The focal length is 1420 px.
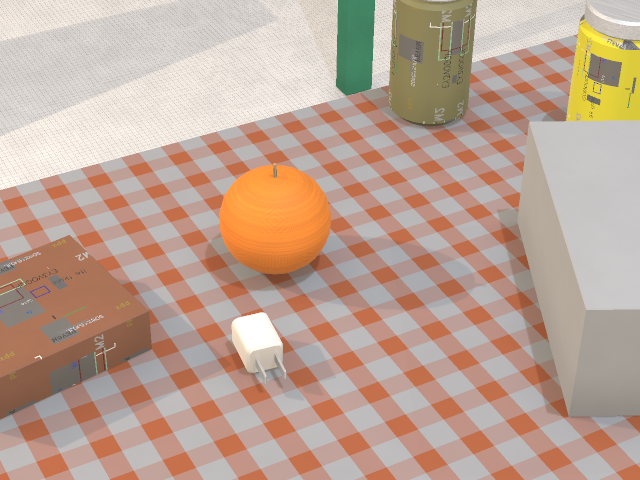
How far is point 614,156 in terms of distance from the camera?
0.946 m

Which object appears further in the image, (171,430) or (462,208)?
(462,208)

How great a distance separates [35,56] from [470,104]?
5.213 feet

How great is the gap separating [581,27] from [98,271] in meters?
0.400

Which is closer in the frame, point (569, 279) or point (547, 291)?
point (569, 279)

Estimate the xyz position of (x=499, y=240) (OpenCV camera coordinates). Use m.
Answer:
(0.129, 0.000, 1.014)

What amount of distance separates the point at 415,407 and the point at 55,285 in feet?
0.802

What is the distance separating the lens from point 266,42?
2.651 metres

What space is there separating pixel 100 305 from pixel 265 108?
158.9 cm

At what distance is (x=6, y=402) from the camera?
33.72 inches

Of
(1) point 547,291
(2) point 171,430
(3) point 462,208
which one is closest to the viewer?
(2) point 171,430

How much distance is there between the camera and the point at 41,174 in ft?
7.515

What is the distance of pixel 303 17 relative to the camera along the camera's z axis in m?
2.733

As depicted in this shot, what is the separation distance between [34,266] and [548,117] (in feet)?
1.471

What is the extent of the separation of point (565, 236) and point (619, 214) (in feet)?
0.146

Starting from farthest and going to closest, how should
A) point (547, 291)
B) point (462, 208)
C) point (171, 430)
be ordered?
point (462, 208)
point (547, 291)
point (171, 430)

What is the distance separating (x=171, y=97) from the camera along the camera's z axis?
2.488 metres

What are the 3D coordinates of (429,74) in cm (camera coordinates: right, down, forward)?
(8.5, -12.9, 110.1)

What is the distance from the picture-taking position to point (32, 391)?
34.08 inches

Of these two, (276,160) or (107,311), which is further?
(276,160)

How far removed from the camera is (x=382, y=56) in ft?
8.578

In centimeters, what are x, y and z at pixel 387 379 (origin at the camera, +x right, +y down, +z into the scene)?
(4.3, 8.8, 89.5)

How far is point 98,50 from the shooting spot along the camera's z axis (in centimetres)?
261.9
